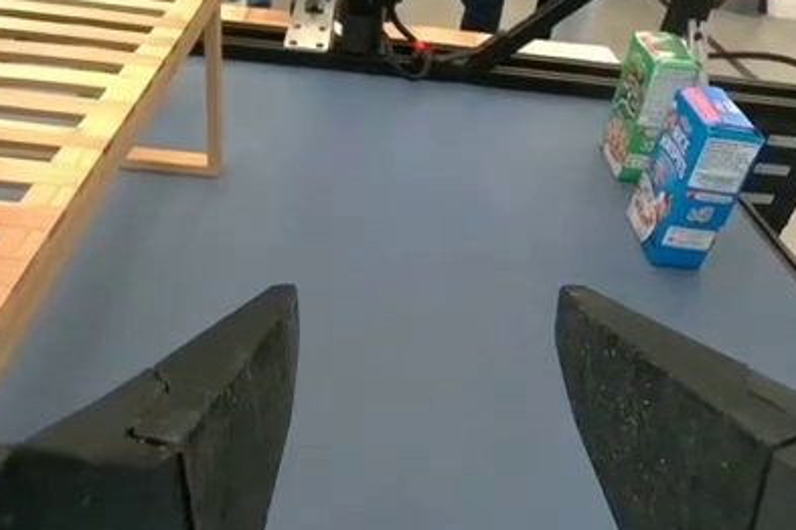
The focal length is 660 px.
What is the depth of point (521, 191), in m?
0.590
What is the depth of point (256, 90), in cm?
68.8
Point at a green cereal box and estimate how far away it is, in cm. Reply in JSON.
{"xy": [659, 69], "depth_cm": 55.7}
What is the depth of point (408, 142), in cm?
63.4
